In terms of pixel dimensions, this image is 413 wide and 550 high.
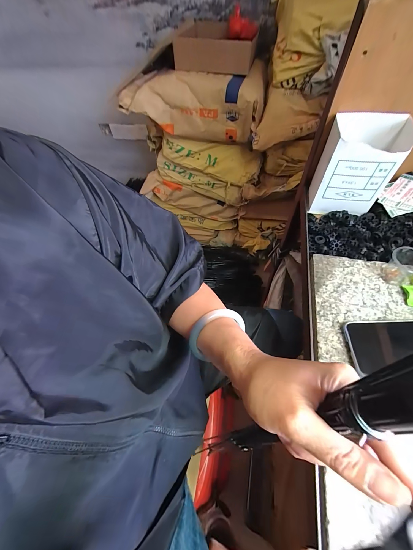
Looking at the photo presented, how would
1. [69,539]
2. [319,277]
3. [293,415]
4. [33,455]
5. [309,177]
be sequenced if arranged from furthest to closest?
[309,177], [319,277], [69,539], [33,455], [293,415]

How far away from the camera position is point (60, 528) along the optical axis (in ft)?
0.590

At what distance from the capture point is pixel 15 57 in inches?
46.79

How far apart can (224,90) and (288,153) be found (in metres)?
0.323

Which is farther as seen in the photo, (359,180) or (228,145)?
(228,145)

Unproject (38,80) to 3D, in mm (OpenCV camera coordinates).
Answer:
(-979, -1137, 1279)

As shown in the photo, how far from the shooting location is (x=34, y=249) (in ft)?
0.492

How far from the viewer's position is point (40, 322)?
161 millimetres

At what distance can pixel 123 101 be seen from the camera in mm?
825

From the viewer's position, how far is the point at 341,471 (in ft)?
0.389

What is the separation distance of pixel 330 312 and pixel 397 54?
0.397m

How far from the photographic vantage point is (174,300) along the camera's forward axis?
294 millimetres

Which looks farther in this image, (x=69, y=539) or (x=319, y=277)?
(x=319, y=277)

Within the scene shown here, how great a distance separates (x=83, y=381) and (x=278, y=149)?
969 mm

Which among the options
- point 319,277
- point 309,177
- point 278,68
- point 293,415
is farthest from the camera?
point 278,68

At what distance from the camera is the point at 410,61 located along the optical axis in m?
0.330

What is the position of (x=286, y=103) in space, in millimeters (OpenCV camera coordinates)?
(275, -589, 750)

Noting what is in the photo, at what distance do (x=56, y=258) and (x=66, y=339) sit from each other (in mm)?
66

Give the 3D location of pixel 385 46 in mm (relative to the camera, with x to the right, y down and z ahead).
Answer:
(259, -331, 317)

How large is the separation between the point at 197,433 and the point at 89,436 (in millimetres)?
209

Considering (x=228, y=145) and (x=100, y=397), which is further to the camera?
(x=228, y=145)

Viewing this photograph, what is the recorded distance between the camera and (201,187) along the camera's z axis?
112.5 cm

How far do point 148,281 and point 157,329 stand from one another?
0.058 metres
